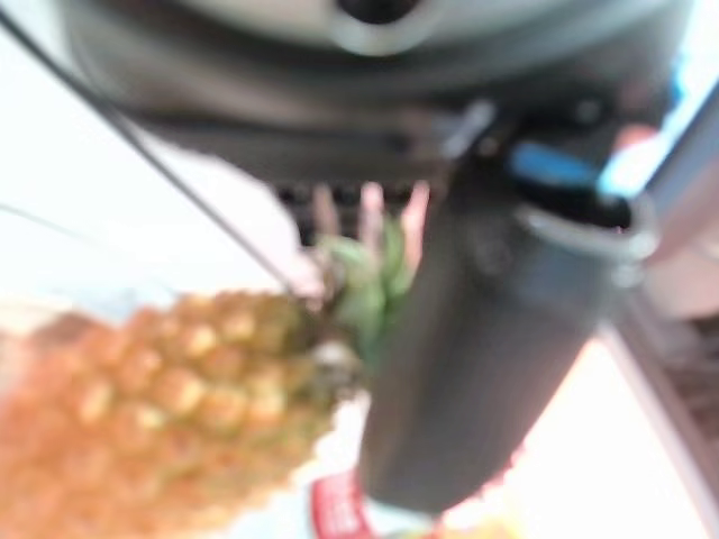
dist point 30,171 to point 175,371, in millimetres? Just the number.
Answer:
556
From the viewpoint of this shot, is point 175,371 under 60 millimeters away?
Answer:
nope
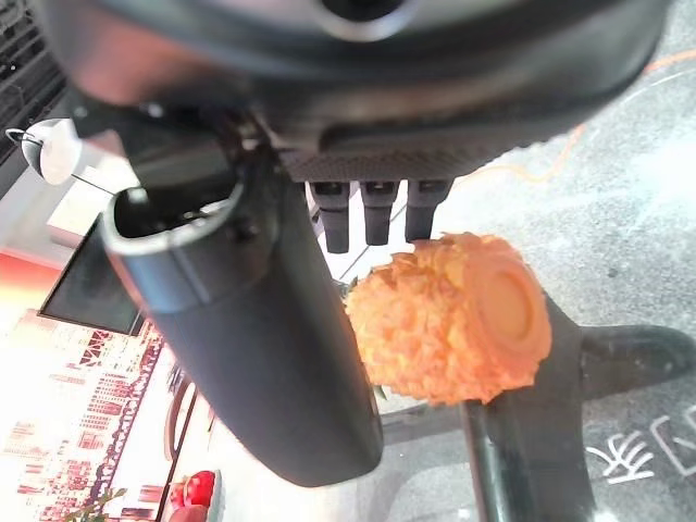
dist point 684,438 to point 586,207, in millimetres? Just the number.
Answer:
149
From the viewpoint of this shot, is point 238,147 under 110 millimeters away?
Answer:
yep
